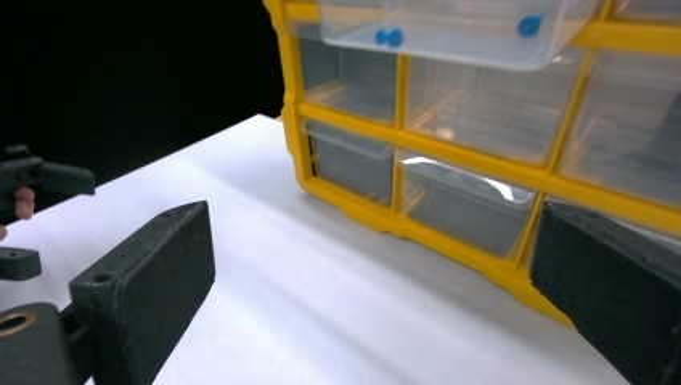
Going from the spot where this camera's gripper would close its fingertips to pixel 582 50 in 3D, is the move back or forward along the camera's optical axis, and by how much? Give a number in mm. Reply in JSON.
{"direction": "forward", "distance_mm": 78}

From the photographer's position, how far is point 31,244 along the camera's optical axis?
39.6 cm

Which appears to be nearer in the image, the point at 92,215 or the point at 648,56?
the point at 648,56

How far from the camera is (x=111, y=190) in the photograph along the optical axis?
0.48 m

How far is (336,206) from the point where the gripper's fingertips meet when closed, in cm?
30.3

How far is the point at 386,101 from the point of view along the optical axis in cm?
30.0

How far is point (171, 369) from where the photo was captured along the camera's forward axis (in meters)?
0.27

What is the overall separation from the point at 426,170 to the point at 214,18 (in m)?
1.43

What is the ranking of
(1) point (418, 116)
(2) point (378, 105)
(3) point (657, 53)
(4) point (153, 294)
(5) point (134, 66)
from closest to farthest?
(4) point (153, 294)
(3) point (657, 53)
(1) point (418, 116)
(2) point (378, 105)
(5) point (134, 66)

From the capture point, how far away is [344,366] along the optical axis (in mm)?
259

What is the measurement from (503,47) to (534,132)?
0.385 feet

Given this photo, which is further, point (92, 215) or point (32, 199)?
point (92, 215)

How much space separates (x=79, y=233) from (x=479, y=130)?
44.6cm

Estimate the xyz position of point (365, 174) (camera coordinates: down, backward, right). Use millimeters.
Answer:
(-19, -360, 26)

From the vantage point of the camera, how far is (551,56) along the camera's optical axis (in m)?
0.13

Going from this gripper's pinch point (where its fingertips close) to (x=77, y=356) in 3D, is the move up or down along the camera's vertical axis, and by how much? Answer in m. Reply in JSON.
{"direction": "down", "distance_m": 0.020}

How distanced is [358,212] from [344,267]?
65mm

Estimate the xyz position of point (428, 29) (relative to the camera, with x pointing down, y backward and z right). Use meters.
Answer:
(-0.072, -0.154, 0.039)

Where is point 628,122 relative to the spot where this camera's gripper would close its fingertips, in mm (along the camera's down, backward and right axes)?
(-46, -82, 153)

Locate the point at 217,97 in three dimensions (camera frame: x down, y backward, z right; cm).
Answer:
(-42.6, -155.5, -54.5)

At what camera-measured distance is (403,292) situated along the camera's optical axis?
1.012 ft

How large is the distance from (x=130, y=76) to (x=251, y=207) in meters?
1.13

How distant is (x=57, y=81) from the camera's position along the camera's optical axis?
108.6 cm

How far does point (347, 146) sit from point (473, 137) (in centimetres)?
12.0

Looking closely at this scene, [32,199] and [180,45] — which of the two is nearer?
[32,199]

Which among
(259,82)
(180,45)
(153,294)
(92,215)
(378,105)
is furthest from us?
(259,82)

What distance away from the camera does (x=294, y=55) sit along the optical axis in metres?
0.34
